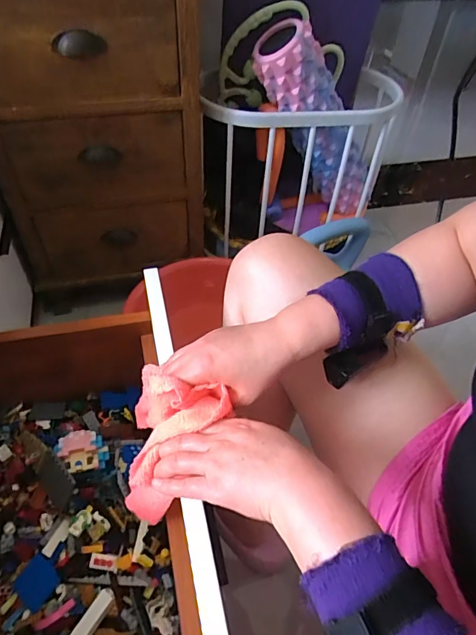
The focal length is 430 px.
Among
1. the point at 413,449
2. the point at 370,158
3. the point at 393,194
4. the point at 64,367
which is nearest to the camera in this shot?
the point at 413,449

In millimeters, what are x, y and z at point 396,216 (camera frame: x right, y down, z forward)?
(536, -340, 1468)

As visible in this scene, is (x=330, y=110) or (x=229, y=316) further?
(x=330, y=110)

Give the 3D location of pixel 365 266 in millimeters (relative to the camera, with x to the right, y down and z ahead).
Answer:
(129, -51, 437)

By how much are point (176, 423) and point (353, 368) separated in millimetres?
185

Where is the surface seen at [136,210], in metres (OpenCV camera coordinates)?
(-0.212, -0.224, 0.906)

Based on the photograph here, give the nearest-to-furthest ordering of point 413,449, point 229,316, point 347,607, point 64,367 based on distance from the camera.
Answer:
point 347,607, point 413,449, point 229,316, point 64,367

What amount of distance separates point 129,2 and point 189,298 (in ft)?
1.908

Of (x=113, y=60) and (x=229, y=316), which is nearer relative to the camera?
(x=229, y=316)

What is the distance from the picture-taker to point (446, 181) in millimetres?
1557

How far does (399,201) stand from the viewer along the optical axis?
146.6 centimetres

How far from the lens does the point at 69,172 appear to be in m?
0.813

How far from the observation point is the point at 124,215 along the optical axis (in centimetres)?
90.8

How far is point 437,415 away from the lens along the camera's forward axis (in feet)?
1.627

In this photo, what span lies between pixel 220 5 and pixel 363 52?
1.028ft

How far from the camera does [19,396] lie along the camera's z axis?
2.147 feet

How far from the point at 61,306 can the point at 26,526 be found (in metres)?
0.568

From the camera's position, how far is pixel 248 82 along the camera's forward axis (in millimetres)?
908

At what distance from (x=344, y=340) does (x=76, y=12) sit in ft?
2.004

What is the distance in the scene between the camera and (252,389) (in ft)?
1.293

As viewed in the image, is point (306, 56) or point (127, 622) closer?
point (127, 622)

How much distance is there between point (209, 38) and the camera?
2.944ft

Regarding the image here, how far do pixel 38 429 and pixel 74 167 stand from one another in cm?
47.6
